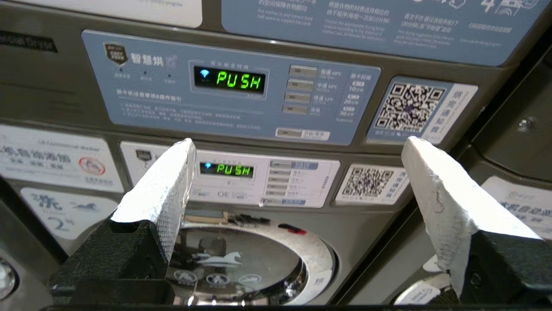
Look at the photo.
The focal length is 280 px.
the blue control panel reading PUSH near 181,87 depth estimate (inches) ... 11.1
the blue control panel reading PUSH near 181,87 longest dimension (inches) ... 11.0
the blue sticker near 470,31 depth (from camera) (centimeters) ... 25.7
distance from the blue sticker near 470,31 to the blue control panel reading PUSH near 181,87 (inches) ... 11.1
